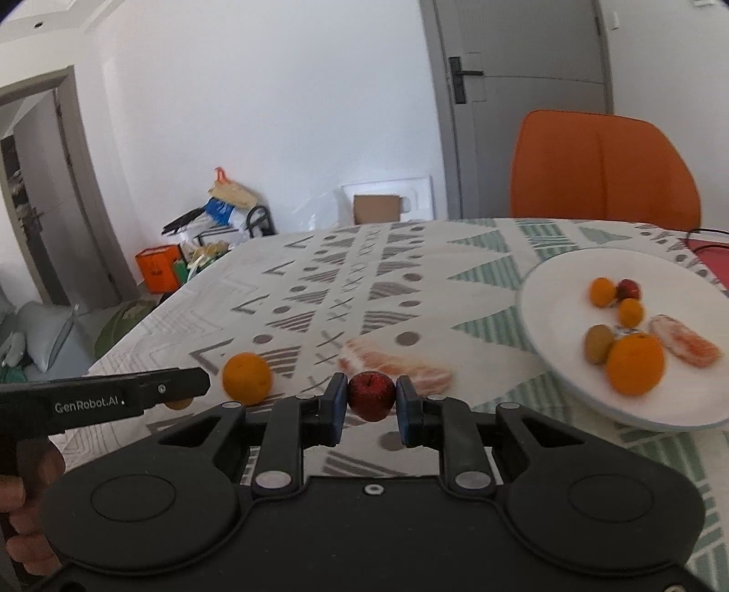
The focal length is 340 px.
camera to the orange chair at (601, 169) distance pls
Roughly 58 cm
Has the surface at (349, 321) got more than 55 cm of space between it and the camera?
No
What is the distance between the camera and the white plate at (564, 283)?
Roughly 25 cm
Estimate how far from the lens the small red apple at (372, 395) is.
Roughly 12 cm
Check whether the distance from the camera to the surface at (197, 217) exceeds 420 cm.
No
